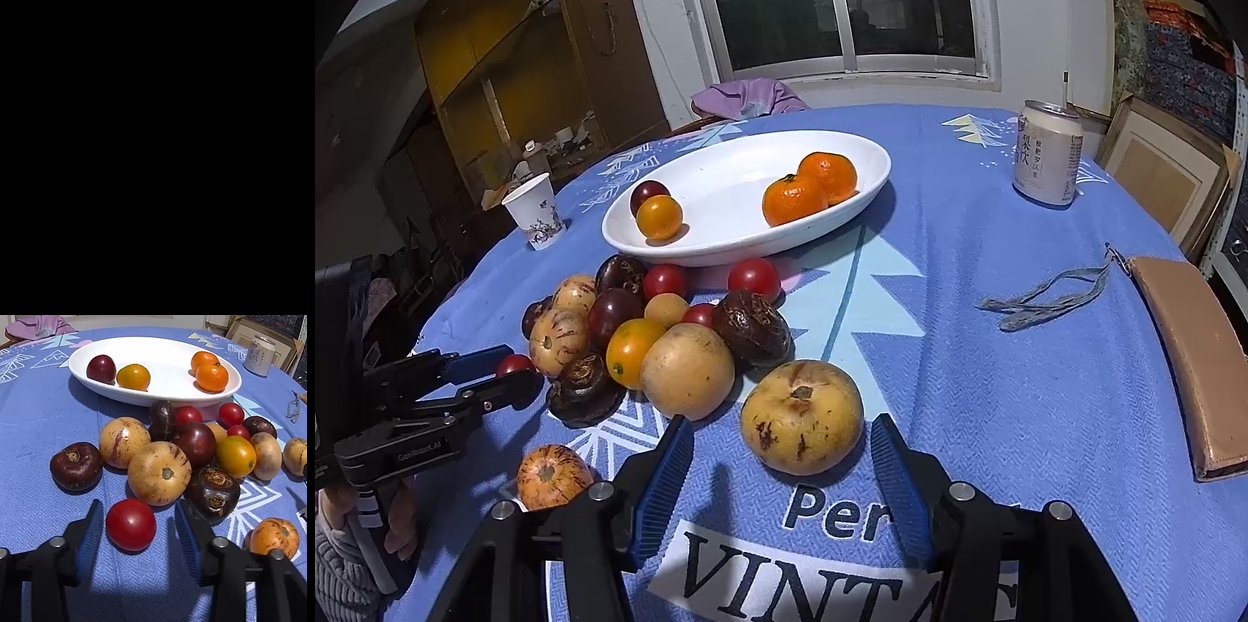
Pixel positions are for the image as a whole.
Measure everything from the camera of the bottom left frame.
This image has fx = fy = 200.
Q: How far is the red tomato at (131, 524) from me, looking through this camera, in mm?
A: 108 mm, roughly.
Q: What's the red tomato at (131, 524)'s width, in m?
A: 0.030 m, roughly.
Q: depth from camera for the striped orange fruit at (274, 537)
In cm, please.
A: I'd estimate 9.7 cm.
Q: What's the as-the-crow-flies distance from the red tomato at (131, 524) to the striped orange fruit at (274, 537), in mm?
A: I'd say 93 mm.
